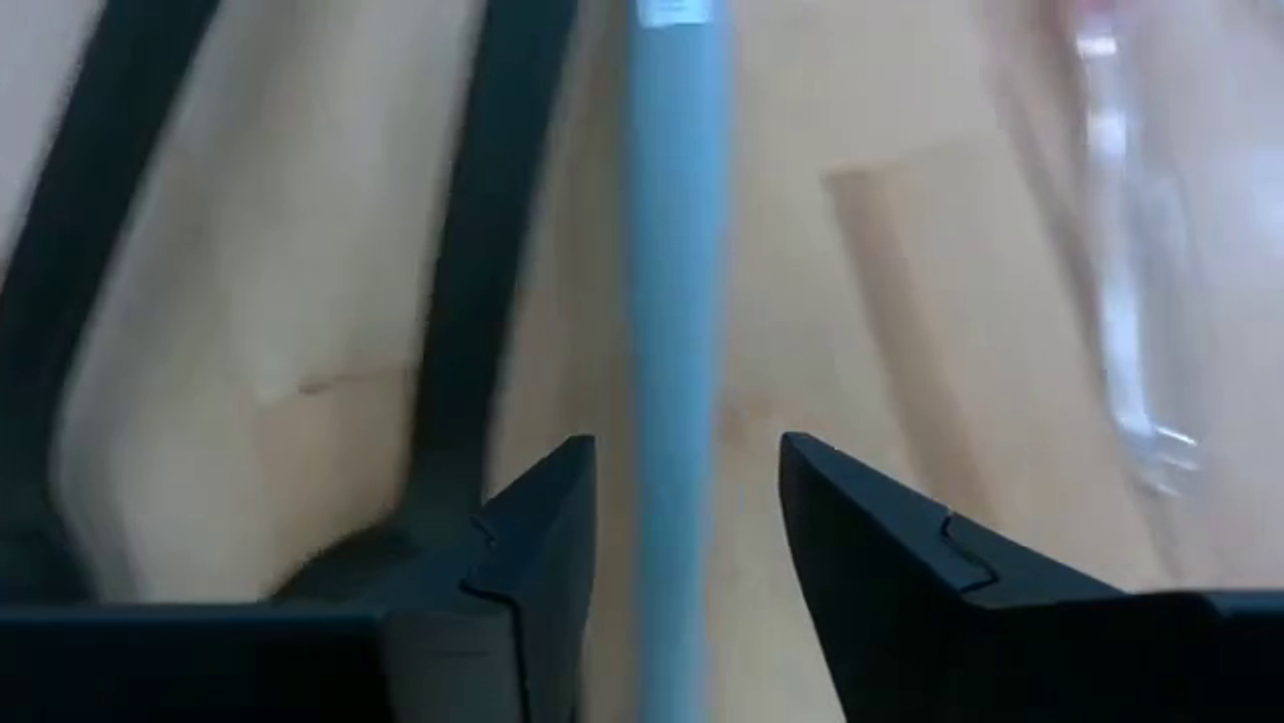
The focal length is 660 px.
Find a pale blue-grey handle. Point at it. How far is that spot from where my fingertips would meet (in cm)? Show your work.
Where the fingertips would meet: pixel (700, 467), depth: about 10.9 cm
Pale blue-grey handle: pixel (673, 264), depth: about 13.1 cm
Forward = object depth - fingertip depth = 13.1 - 10.9 = 2.2 cm
Right of the fingertips: about -0.3 cm
Down from the fingertips: about -3.7 cm
Distance = sqrt(forward^2 + right^2 + down^2) = sqrt(2.2^2 + (-0.3)^2 + (-3.7)^2) = 4.3 cm
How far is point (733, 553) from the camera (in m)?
0.14
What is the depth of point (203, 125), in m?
0.14
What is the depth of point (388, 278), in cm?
14.0
